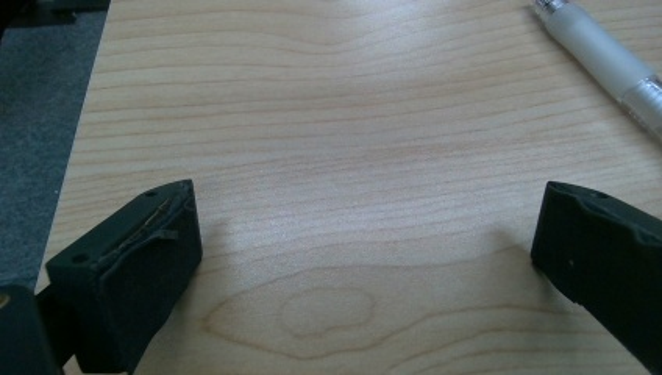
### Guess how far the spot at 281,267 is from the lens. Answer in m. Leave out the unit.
0.094

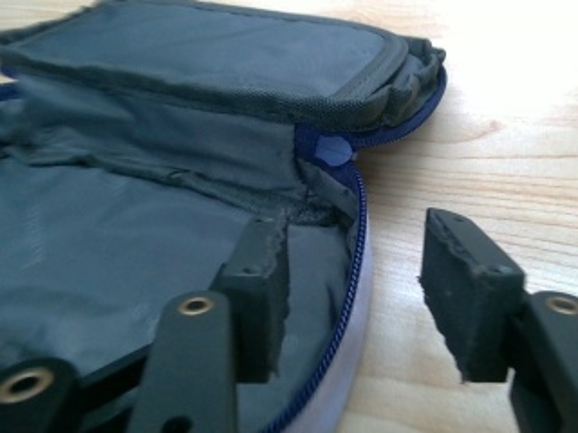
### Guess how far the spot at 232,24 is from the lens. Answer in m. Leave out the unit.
0.195

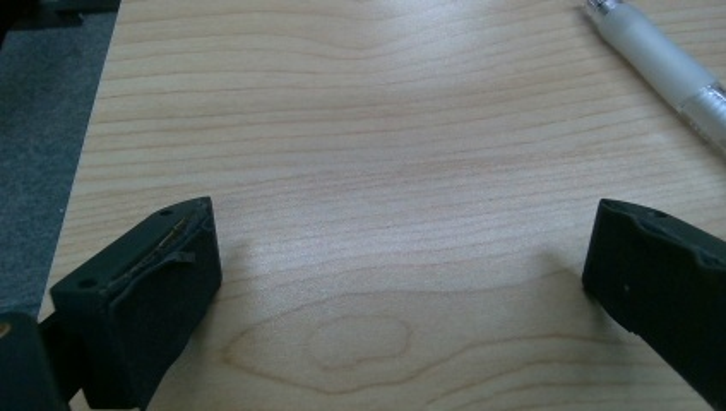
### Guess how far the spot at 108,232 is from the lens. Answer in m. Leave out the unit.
0.101

